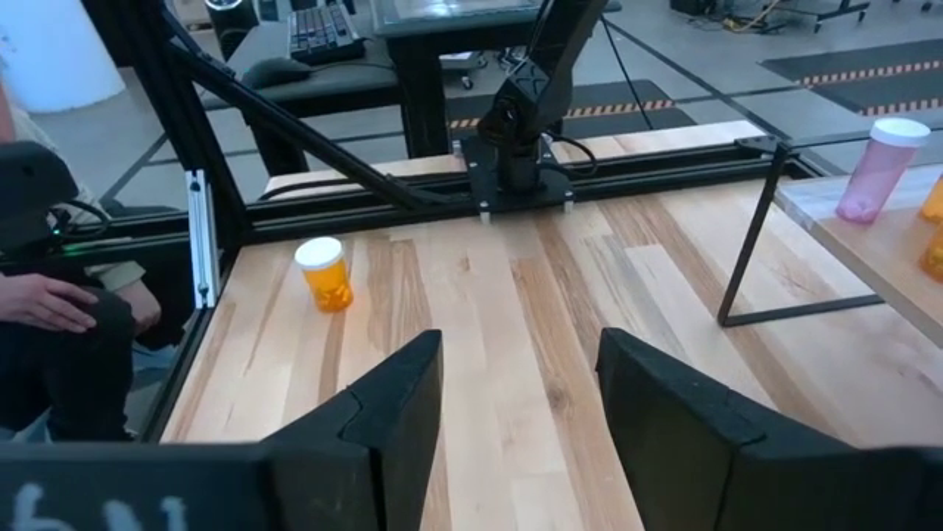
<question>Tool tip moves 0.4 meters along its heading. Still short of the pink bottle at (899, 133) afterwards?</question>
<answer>No</answer>
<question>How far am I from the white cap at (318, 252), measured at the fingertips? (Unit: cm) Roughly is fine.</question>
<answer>39 centimeters</answer>
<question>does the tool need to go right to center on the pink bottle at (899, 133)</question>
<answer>Yes</answer>
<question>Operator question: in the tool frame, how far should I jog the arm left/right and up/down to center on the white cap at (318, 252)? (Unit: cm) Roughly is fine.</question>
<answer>17 centimeters left, 9 centimeters down</answer>
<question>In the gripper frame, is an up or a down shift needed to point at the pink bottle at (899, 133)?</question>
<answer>Up</answer>
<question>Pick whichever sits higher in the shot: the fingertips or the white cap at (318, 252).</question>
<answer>The white cap at (318, 252)</answer>
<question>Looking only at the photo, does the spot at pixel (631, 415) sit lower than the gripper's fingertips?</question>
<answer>Yes</answer>
